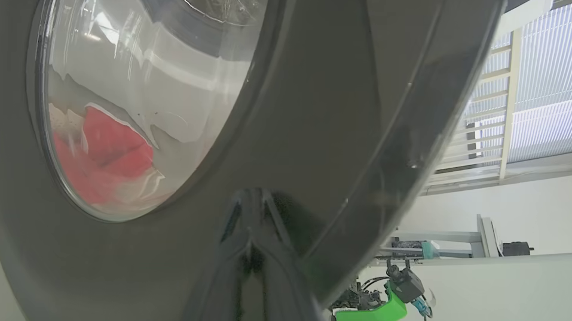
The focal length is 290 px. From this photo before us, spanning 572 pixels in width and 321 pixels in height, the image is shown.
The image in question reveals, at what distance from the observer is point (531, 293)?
121.4 cm

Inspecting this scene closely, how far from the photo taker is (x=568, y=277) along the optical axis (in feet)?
3.936

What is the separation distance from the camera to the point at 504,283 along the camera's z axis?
126.8cm

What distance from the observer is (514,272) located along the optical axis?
4.192ft

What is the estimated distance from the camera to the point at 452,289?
1.322 m

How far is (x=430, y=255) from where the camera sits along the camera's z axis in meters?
1.472
